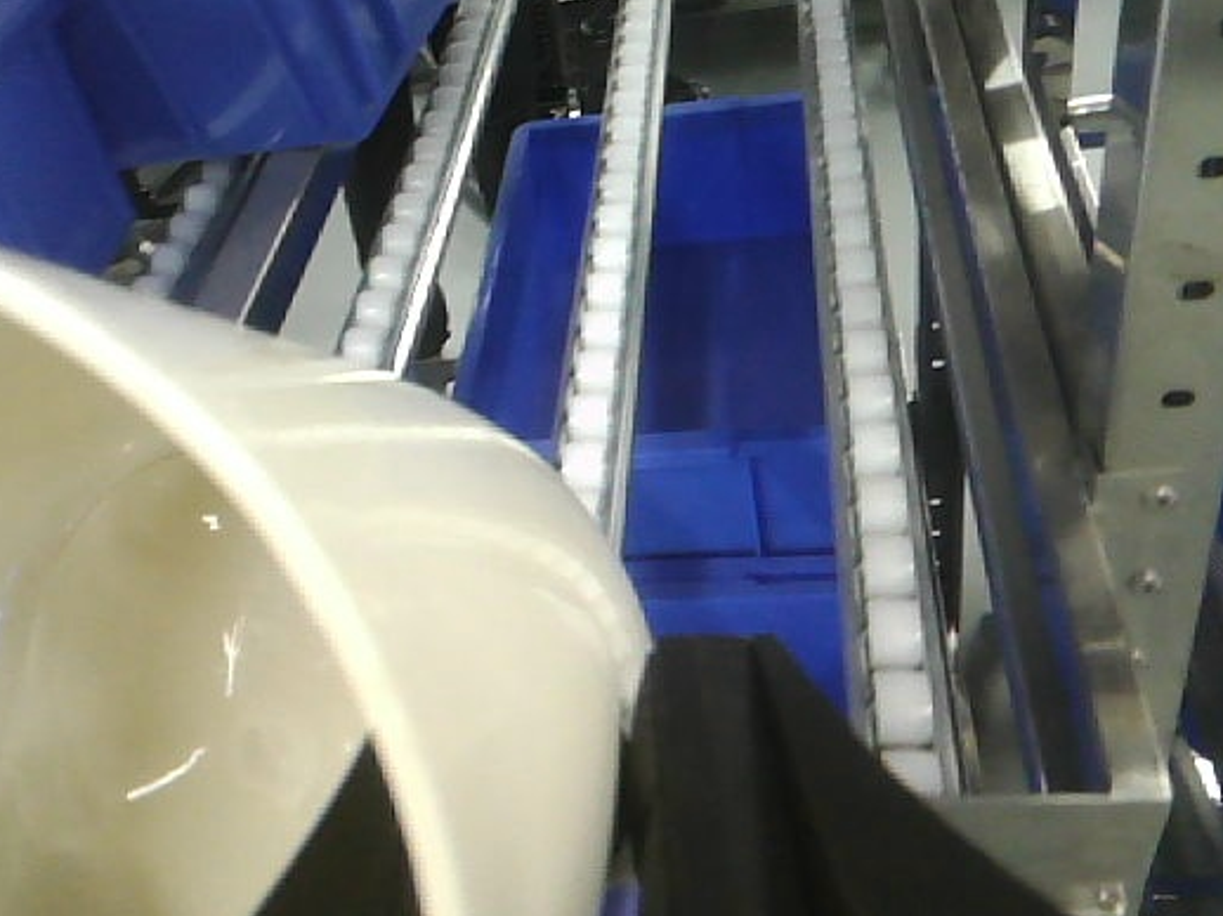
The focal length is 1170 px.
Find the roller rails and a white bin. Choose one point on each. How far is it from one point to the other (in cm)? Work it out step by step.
Roller rails: at (612, 232), depth ~ 75.3 cm
White bin: at (190, 659), depth ~ 17.0 cm
Offset across the image ~ 16.7 cm
Depth offset = 75.3 - 17.0 = 58.3 cm
Total distance = sqrt(offset across the image**2 + depth offset**2) = sqrt(16.7**2 + 58.3**2) = 60.6 cm
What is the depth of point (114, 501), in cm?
16.8
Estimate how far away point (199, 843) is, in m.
0.165
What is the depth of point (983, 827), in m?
0.424
